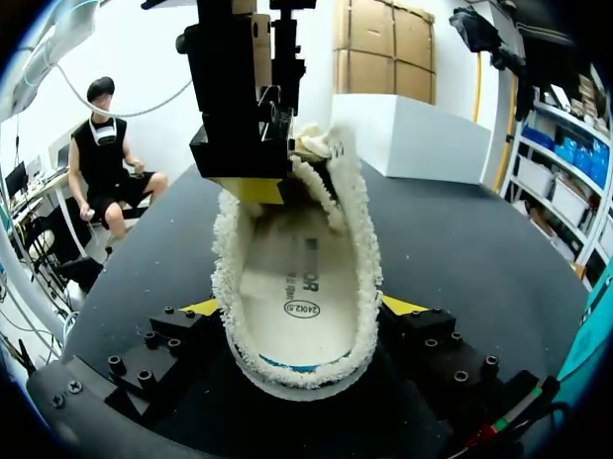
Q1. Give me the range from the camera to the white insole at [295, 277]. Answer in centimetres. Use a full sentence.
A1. The distance from the camera to the white insole at [295, 277] is 11.5 cm.

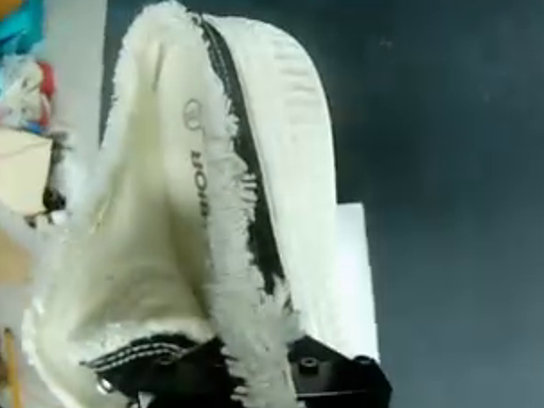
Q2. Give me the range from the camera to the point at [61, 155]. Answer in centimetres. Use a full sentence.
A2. The distance from the camera to the point at [61, 155] is 134.1 cm.

